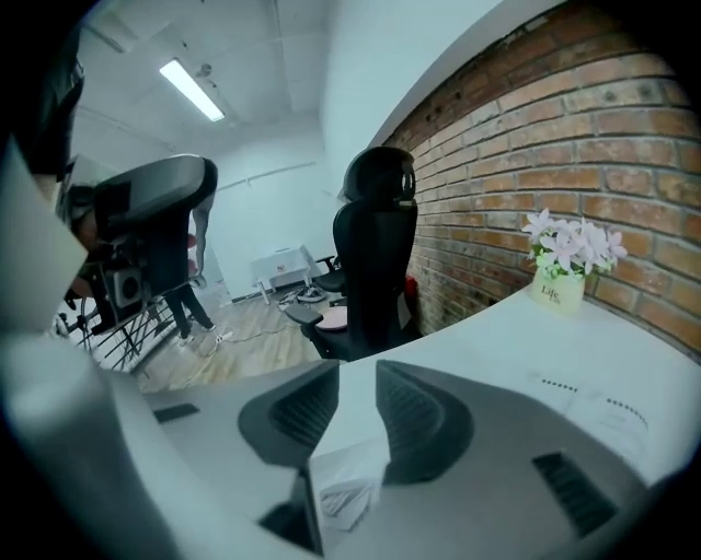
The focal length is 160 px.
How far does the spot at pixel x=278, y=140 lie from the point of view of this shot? About 2.30 metres.
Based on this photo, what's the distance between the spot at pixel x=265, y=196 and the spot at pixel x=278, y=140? About 1.09 metres.
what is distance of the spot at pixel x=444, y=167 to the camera About 0.57 metres.
